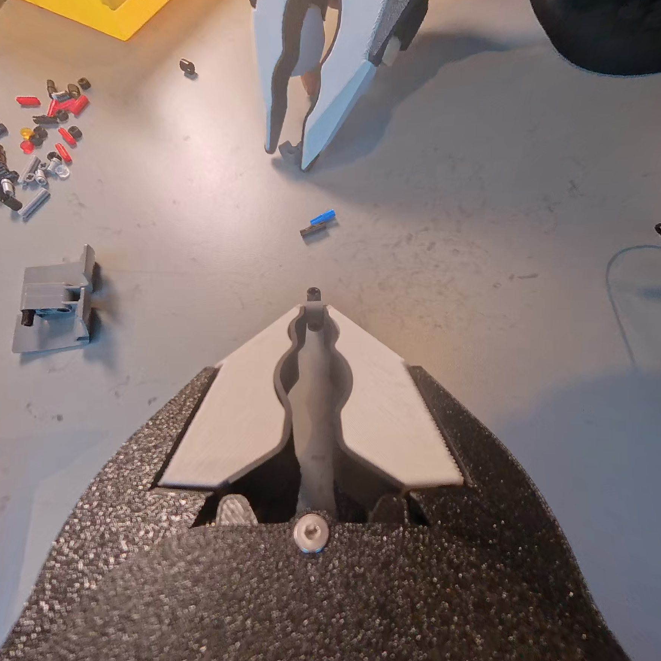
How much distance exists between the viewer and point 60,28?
0.261 metres

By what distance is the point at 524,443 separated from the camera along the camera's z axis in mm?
147

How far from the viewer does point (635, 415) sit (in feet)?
0.491

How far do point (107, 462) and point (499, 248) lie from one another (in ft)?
0.787

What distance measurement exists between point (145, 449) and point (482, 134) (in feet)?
0.834

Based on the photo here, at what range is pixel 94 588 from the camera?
1.75 inches

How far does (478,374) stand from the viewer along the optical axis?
0.159 meters

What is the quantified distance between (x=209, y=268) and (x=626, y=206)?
25.0 centimetres

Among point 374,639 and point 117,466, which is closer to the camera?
point 374,639

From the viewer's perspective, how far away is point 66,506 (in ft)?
0.466

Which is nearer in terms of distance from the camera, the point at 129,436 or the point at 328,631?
the point at 328,631

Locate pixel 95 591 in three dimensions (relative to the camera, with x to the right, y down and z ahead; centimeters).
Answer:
(-3.6, 4.0, 4.4)

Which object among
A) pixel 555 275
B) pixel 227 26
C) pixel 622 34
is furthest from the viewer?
pixel 227 26

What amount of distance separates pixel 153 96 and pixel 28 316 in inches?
7.32

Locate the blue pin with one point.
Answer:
[322,217]

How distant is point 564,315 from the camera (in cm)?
16.7

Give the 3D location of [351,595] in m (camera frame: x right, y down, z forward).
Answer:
(0.003, 0.040, 0.043)

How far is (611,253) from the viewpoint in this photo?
178 millimetres

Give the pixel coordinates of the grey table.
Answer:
(467, 253)
